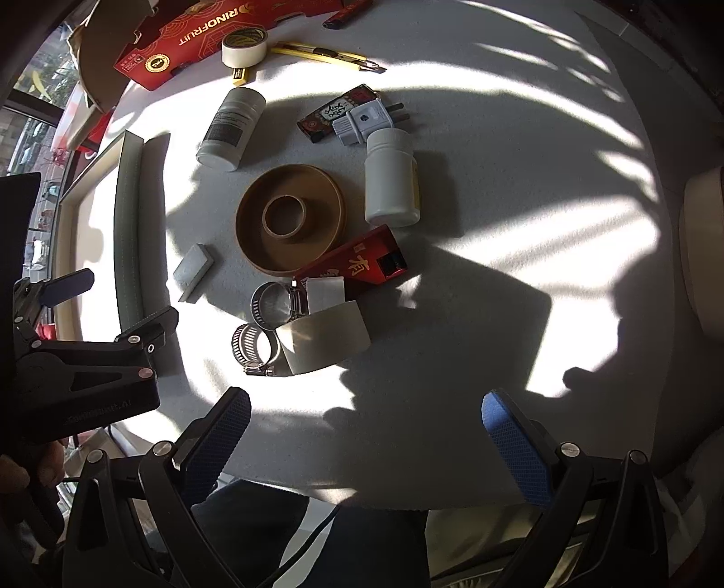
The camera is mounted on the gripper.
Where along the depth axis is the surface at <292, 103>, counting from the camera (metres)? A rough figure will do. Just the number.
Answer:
0.19
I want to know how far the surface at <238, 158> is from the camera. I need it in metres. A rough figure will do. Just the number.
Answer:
0.18
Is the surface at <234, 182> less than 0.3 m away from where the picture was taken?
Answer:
Yes
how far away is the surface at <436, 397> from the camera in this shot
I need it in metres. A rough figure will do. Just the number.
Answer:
0.20
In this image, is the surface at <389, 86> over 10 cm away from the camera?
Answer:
Yes
